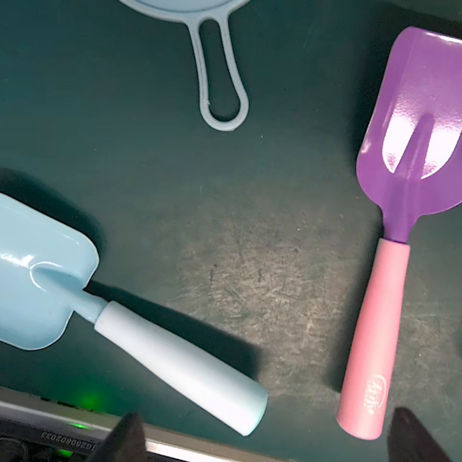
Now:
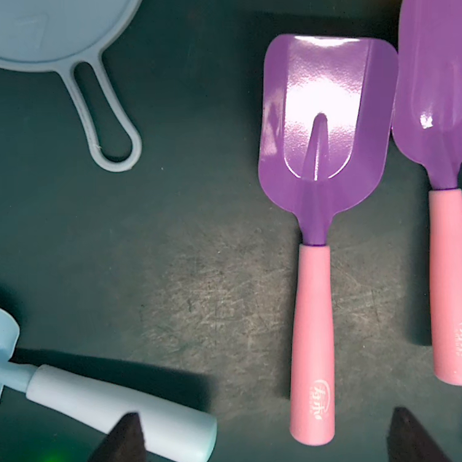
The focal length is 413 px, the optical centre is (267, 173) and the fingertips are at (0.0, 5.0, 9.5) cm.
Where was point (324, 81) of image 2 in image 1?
[441, 81]
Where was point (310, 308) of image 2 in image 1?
[380, 303]
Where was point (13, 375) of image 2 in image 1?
[85, 304]
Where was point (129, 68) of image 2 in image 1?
[252, 33]
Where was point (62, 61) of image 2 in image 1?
[193, 15]
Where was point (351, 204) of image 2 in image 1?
[440, 209]
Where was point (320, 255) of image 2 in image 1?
[400, 253]
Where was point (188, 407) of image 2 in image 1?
[242, 373]
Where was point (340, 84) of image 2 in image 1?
[455, 88]
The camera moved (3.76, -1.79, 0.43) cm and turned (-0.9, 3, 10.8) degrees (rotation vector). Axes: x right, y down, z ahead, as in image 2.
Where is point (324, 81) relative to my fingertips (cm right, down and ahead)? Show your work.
In image 1: (441, 81)
Lens distortion: small
Without the rotation = (441, 81) rotated by (0.9, -3, -10.8) degrees = (396, 47)
Parallax in x = 396 - 324 = 72 px
Pixels from centre = 396 - 267 = 129 px
Depth = (focal length * move right - pixels from centre * move ahead) / parallax = (413 * 3.76 - 129 * 0.43) / 72 = (1552.88 - 55.47) / 72 = 1497.41 / 72 = 20.8 cm
Right of the camera ≈ 2.9 cm
Down from the camera ≈ -4.3 cm
Offset = (right, down, depth) - fingertips = (2.9, -4.3, 20.8) - (0.0, 5.0, 9.5) = (2.9, -9.3, 11.3) cm
Between the fingers? no
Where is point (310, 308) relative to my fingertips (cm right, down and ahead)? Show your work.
In image 1: (380, 303)
Lens distortion: small
Without the rotation = (380, 303) rotated by (0.9, -3, -10.8) degrees = (378, 273)
Parallax in x = 378 - 310 = 68 px
Pixels from centre = 378 - 267 = 111 px
Depth = (focal length * move right - pixels from centre * move ahead) / parallax = (413 * 3.76 - 111 * 0.43) / 68 = (1552.88 - 47.73) / 68 = 1505.15 / 68 = 22.1 cm
Right of the camera ≈ 2.3 cm
Down from the camera ≈ 6.7 cm
Offset = (right, down, depth) - fingertips = (2.3, 6.7, 22.1) - (0.0, 5.0, 9.5) = (2.3, 1.7, 12.6) cm
Between the fingers? no
